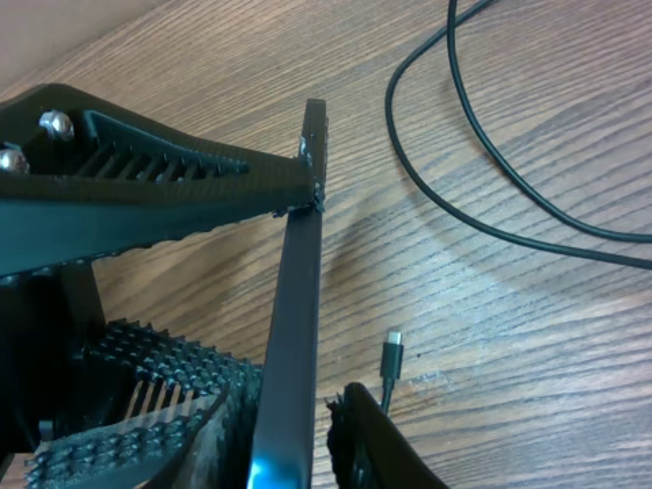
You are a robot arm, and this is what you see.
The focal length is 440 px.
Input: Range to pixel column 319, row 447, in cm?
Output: roughly 26.1 cm
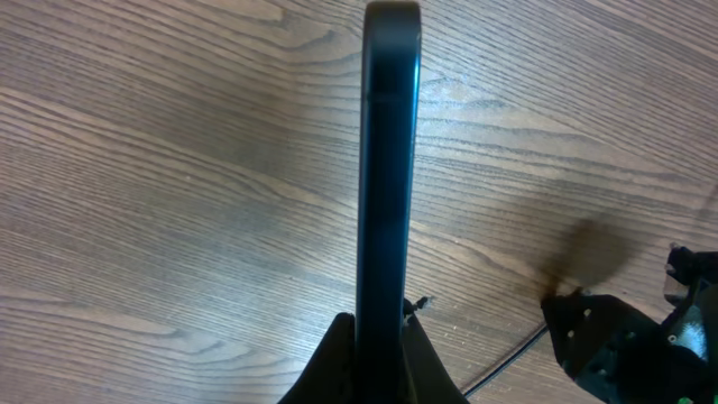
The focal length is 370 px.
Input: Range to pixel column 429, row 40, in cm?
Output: roughly 28.0 cm
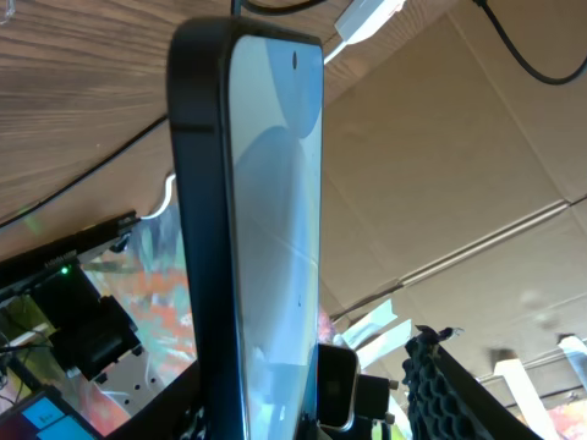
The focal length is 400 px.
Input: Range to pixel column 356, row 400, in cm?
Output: roughly 21.4 cm
